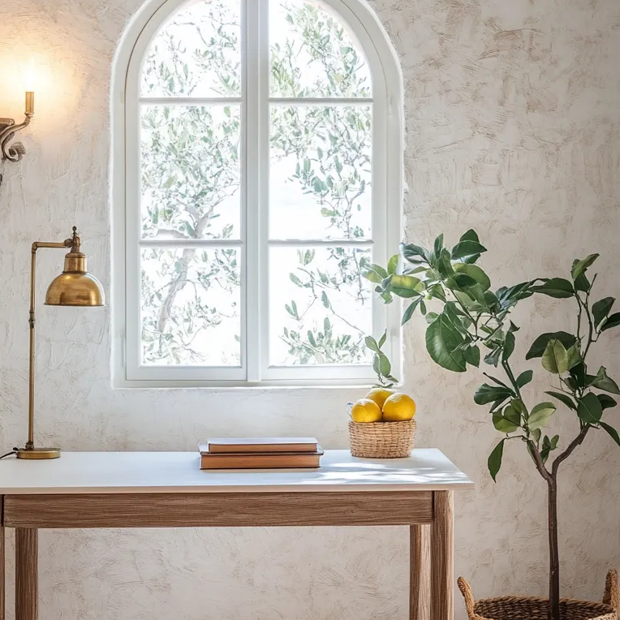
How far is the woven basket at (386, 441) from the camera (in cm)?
323.2
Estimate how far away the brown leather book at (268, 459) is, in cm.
307.2
